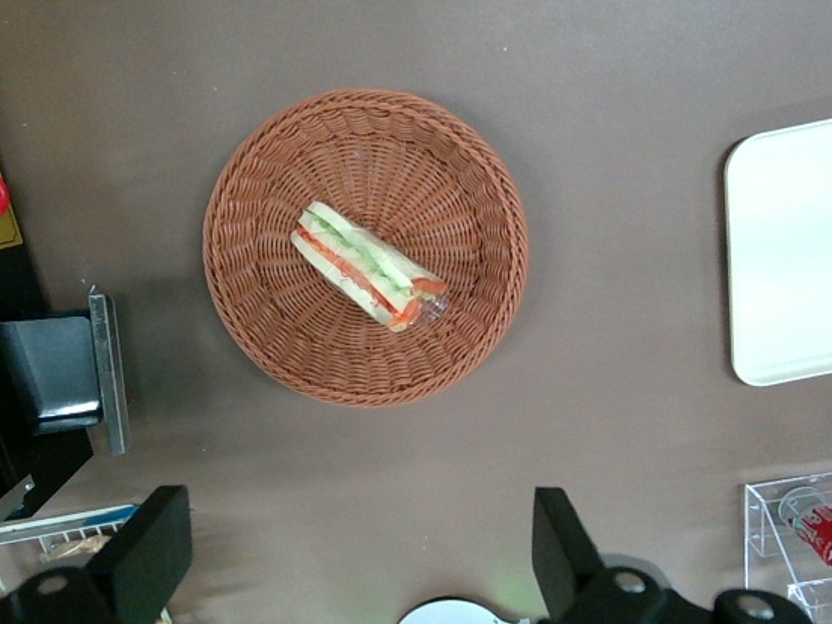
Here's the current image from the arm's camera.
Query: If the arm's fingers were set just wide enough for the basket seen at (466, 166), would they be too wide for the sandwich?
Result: Yes
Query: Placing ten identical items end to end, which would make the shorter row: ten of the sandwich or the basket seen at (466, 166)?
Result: The sandwich
